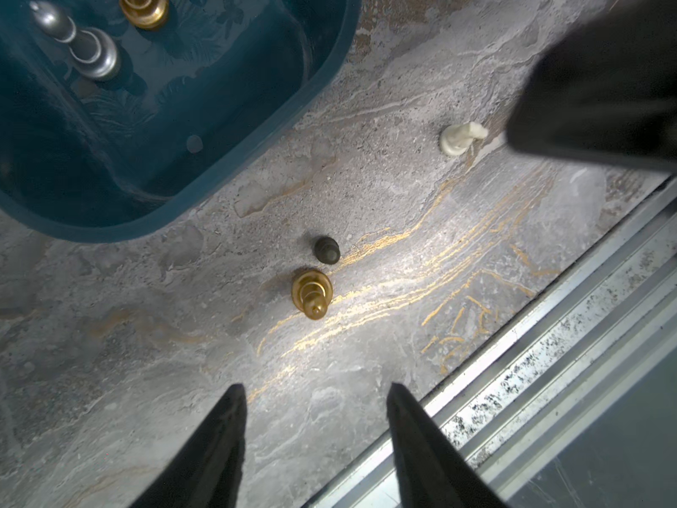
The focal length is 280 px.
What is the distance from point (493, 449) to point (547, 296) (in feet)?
0.34

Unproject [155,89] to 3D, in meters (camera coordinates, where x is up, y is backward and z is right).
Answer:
(0.087, -0.150, -0.104)

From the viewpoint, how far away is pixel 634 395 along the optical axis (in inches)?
8.40

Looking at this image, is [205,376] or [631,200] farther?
[631,200]

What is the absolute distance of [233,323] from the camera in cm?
17.4

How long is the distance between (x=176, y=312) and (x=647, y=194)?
317mm

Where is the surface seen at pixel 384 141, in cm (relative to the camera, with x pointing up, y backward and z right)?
(6.5, -17.4, 2.8)

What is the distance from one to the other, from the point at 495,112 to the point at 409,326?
0.452ft

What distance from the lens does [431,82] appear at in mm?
174

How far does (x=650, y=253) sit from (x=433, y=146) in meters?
0.17

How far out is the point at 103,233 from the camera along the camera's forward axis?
98 mm

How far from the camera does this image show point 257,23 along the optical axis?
0.504 feet

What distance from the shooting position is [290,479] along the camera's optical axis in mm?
191

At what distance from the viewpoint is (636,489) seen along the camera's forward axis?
0.729 ft

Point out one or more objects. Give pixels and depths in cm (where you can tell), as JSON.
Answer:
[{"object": "dark pawn", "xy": [326, 249], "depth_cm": 17.0}, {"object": "golden pawn", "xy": [310, 293]}]

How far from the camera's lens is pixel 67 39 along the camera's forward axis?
119 mm

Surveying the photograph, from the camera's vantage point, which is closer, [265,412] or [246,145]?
[246,145]

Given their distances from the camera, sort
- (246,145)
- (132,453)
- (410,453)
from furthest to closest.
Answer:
(132,453)
(246,145)
(410,453)
